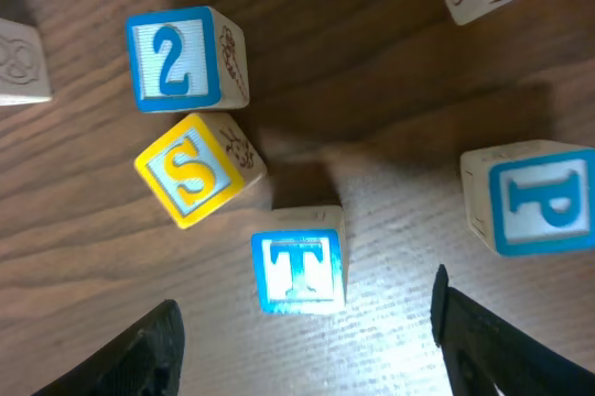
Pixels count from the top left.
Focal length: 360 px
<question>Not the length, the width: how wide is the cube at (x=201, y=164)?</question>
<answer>4.0 centimetres.</answer>
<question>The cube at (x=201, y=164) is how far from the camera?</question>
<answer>12.0 centimetres.</answer>
